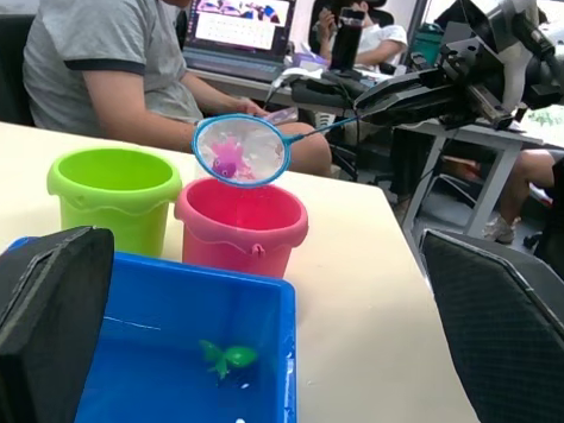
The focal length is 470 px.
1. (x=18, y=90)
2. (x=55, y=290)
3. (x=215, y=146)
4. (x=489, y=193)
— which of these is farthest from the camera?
(x=489, y=193)

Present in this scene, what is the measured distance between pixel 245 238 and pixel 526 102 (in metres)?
0.266

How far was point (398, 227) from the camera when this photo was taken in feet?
2.148

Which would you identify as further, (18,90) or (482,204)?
(482,204)

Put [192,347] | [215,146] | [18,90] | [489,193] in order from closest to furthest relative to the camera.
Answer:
1. [192,347]
2. [215,146]
3. [18,90]
4. [489,193]

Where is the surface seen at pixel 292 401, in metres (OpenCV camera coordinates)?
(0.005, 0.098, 0.242)

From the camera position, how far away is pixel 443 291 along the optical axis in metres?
0.096

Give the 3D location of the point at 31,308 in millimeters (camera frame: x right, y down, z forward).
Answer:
(-34, 13, 61)

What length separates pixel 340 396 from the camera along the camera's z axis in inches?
13.42

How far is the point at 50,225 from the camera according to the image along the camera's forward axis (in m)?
0.486

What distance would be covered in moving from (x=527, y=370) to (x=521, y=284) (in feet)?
0.040

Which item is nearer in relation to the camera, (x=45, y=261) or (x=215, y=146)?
(x=45, y=261)

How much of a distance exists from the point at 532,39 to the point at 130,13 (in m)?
0.757

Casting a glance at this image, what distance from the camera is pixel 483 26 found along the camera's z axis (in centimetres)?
35.5

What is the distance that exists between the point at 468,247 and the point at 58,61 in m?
0.987

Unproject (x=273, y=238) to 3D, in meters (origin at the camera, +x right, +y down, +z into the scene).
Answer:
(-0.008, 0.022, 0.381)

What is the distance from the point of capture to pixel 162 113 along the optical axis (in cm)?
104.1

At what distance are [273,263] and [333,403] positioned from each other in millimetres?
119

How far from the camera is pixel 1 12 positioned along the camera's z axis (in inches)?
35.23

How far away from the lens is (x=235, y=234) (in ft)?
1.238

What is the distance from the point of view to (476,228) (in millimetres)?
1417

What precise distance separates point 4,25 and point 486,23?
90.2 centimetres

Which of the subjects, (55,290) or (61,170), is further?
(61,170)
